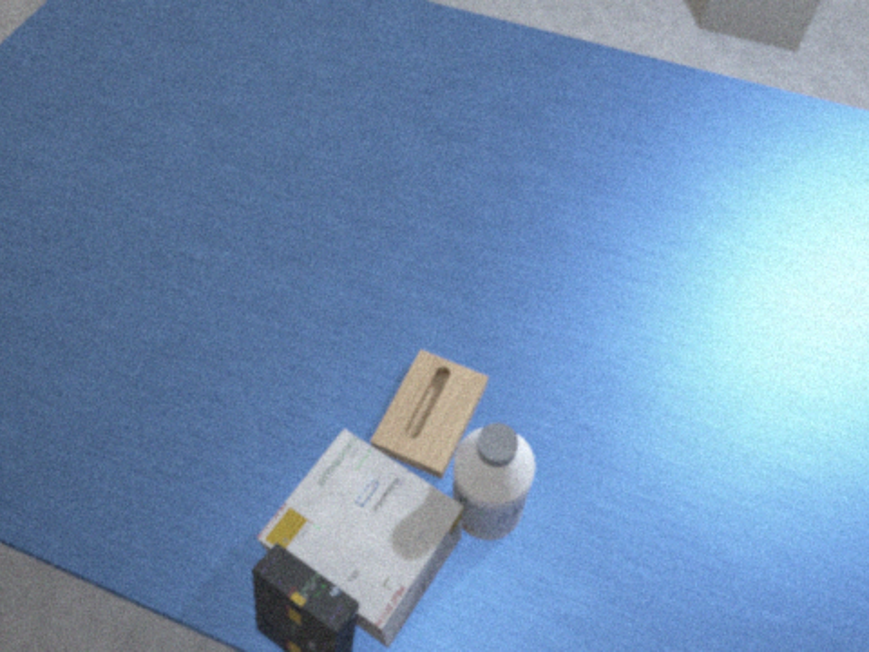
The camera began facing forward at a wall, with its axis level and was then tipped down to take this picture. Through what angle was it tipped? approximately 58°
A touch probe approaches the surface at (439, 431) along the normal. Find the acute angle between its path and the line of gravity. approximately 0°
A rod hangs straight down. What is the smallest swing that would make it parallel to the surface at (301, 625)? approximately 15°
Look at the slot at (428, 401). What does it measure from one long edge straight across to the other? approximately 0.6 in
